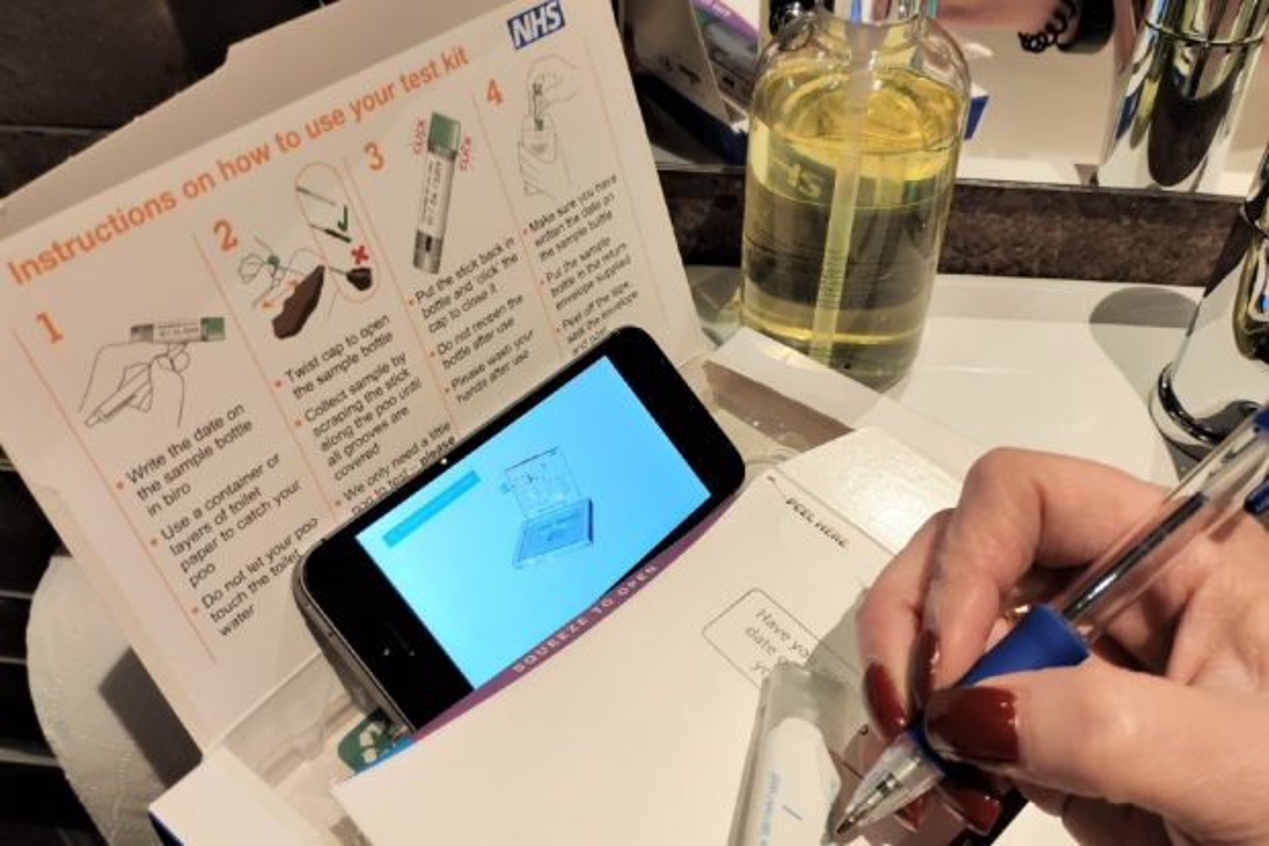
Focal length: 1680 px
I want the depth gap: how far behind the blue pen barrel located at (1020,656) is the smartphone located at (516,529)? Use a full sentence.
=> Taking the blue pen barrel located at (1020,656) as the reference, the smartphone located at (516,529) is farther away by 2 in.
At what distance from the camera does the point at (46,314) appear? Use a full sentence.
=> Looking through the camera, the point at (46,314) is about 14 in away.
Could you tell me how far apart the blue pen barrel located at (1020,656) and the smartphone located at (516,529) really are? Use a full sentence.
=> The segment joining the blue pen barrel located at (1020,656) and the smartphone located at (516,529) has a length of 5 in.
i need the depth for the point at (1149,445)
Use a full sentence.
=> The point at (1149,445) appears at a camera distance of 20 in.
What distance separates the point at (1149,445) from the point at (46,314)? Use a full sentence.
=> The point at (1149,445) and the point at (46,314) sit about 13 in from each other.
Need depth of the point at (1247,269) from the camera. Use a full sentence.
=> From the lens, the point at (1247,269) is about 19 in away.
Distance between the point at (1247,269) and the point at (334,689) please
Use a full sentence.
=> A string stretched from the point at (1247,269) to the point at (334,689) would measure 11 in.
